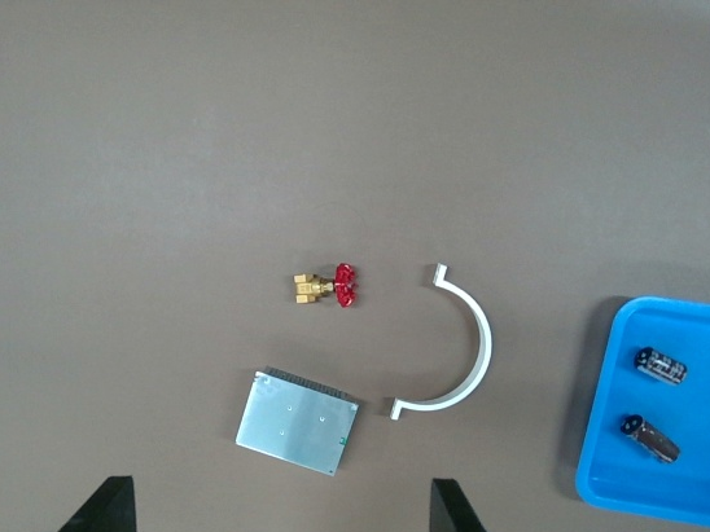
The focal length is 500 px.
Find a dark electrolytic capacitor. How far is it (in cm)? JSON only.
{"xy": [636, 426], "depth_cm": 59.6}
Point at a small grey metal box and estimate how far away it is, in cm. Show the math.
Position in the image: (299, 420)
Opposite edges: (248, 403), (347, 437)
Size in pixels = sqrt((347 - 248)^2 + (437 - 403)^2) = 105 px
Real size: about 12.8 cm
Depth = focal length * real size / size in pixels = 500 * 12.8 / 105 = 61.0 cm
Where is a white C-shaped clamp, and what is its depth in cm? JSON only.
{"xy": [467, 387], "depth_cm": 60.5}
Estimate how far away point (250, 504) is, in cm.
67.3
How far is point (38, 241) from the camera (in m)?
0.65
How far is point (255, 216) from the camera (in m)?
0.62
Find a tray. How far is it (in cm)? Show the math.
Position in the image: (618, 478)
Opposite edges: (647, 514), (683, 301)
Size in pixels = sqrt((683 - 647)^2 + (514 - 301)^2) = 216 px
Real size: about 26.1 cm
Depth = focal length * real size / size in pixels = 500 * 26.1 / 216 = 60.4 cm
